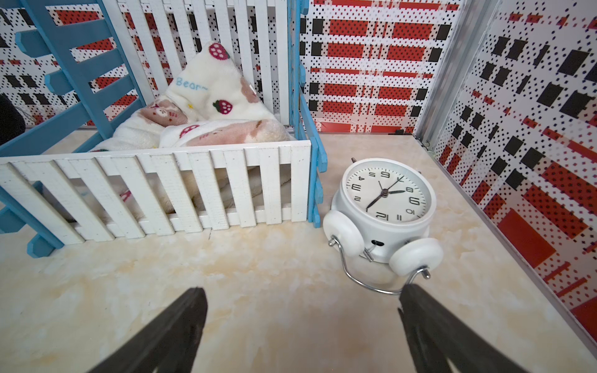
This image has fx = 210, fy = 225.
**Question:** How far to the side of the end effector does the white alarm clock lie? Use cm. Count right as positive.
**Answer:** +7.4

**Question:** Measured only along the gripper's pointing direction, how far away from the fingertips is the white alarm clock? Use cm.
**Answer:** 10.5

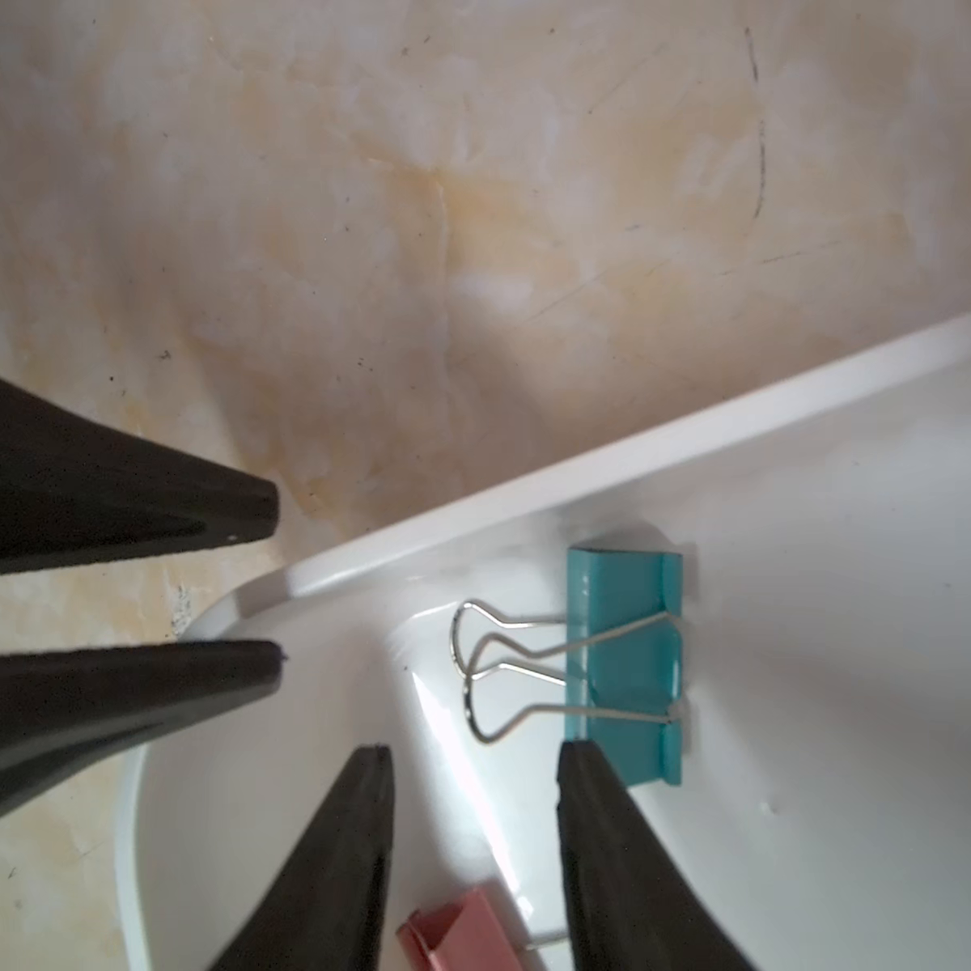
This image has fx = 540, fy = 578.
**Question:** How far to the side of the end effector does the teal binder clip at (621, 649) lie? Use cm. Use signs: + is right.
**Answer:** +3.5

**Question:** Measured only along the gripper's pointing direction, how far away from the fingertips is the teal binder clip at (621, 649)? Use cm.
**Answer:** 3.6

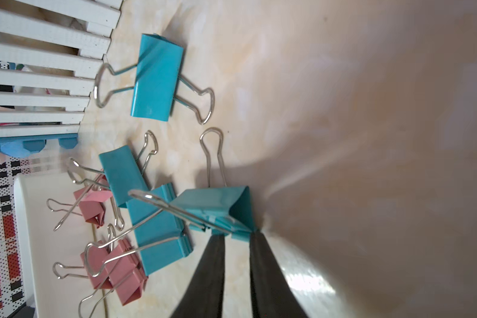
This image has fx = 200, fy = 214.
**Question:** How far to the side of the end effector does the teal binder clip at (159, 63) lie? Use cm. Positive means right.
**Answer:** -4.9

**Question:** Measured only along the gripper's pointing direction, how far away from the fingertips is the teal binder clip at (159, 63)? Use cm.
**Answer:** 7.2

